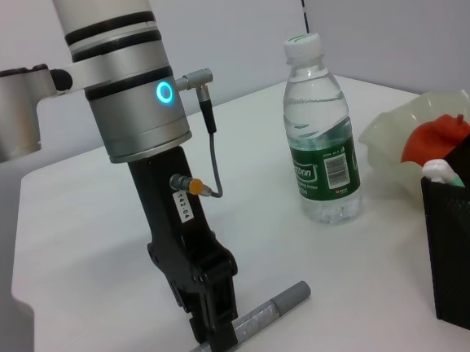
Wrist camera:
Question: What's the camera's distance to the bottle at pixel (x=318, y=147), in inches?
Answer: 17.6 in

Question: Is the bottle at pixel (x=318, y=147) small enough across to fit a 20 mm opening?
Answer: no

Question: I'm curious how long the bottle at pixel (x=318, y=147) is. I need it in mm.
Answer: 180 mm

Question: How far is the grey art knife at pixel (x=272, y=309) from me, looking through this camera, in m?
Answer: 0.380 m

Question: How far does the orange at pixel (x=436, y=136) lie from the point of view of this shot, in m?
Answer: 0.477 m

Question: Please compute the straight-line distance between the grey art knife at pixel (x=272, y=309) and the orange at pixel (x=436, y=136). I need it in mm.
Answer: 237 mm

